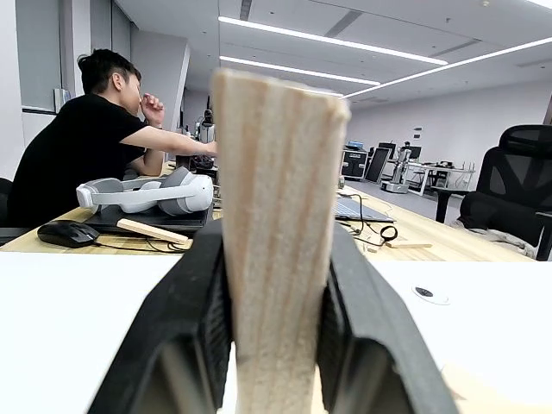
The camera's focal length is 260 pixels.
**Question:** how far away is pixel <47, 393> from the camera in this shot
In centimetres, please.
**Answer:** The camera is 21.6cm from pixel <47, 393>.

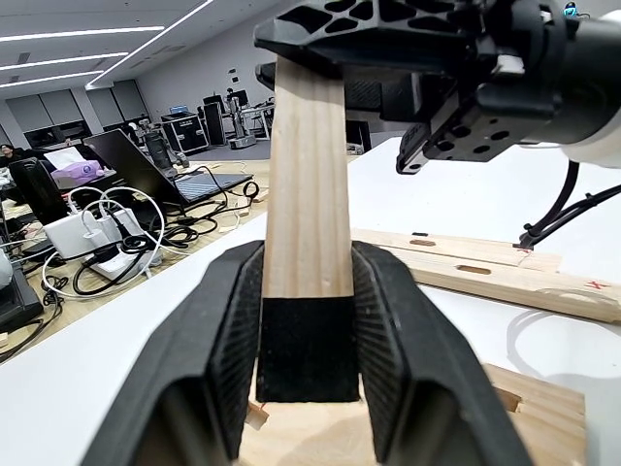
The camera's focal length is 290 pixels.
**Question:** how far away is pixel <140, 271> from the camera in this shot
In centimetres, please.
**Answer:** The camera is 52.7cm from pixel <140, 271>.

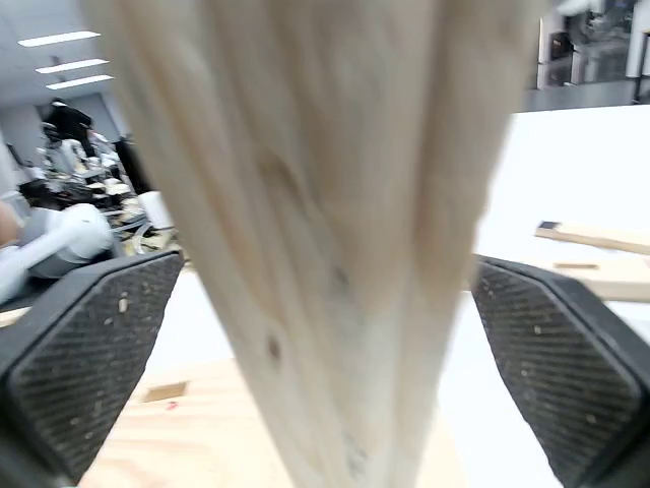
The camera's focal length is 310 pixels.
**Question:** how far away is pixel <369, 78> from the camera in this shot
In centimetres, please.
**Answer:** The camera is 3.7cm from pixel <369, 78>.

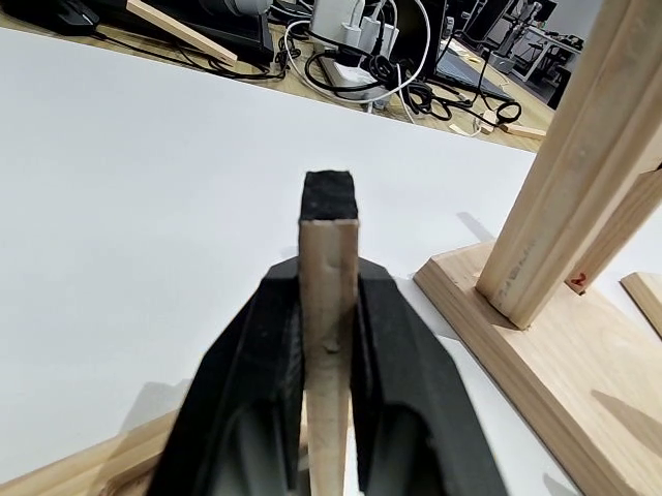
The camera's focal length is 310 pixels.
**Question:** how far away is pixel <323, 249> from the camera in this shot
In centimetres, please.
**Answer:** The camera is 6.5cm from pixel <323, 249>.

